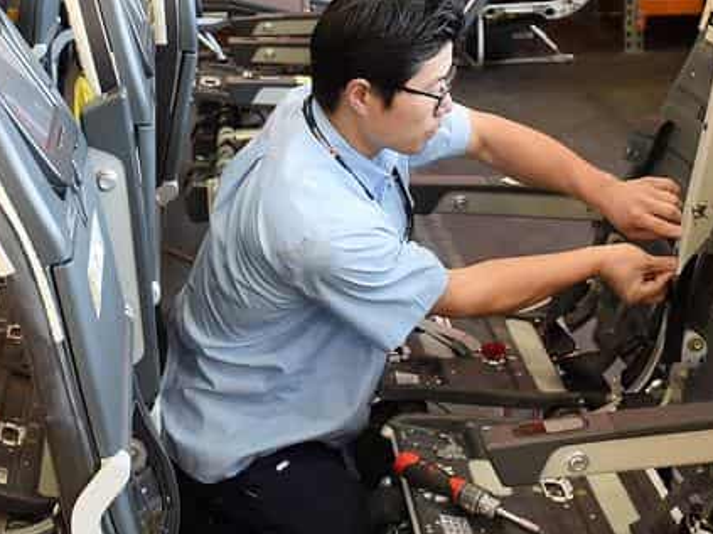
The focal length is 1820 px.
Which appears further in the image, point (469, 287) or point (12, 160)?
point (469, 287)

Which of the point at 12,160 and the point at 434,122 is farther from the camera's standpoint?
the point at 434,122

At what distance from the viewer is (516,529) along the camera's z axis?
2.45m

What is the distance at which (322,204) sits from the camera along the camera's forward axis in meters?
2.55

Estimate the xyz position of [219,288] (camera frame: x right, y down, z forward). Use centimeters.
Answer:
(-20, 3, 269)

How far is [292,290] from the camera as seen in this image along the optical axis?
2.62 metres

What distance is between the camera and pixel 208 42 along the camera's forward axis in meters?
5.61

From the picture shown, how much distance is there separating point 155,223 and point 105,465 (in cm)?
89

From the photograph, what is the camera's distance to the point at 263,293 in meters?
2.63

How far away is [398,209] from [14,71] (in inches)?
39.9

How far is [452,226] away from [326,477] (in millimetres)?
2668

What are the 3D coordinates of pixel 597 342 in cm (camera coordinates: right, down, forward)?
(41, 13, 311)

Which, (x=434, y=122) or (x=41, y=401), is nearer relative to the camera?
(x=41, y=401)

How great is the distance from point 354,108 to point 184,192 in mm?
1544

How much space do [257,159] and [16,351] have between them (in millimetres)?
496

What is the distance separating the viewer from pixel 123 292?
7.18 ft

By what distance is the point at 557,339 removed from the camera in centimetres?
331

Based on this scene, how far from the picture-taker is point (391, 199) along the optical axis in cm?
281

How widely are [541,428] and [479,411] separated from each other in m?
0.64

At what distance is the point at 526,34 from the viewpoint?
8614 mm

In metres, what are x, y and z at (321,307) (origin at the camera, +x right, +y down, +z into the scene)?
(-0.05, 0.06, 2.67)
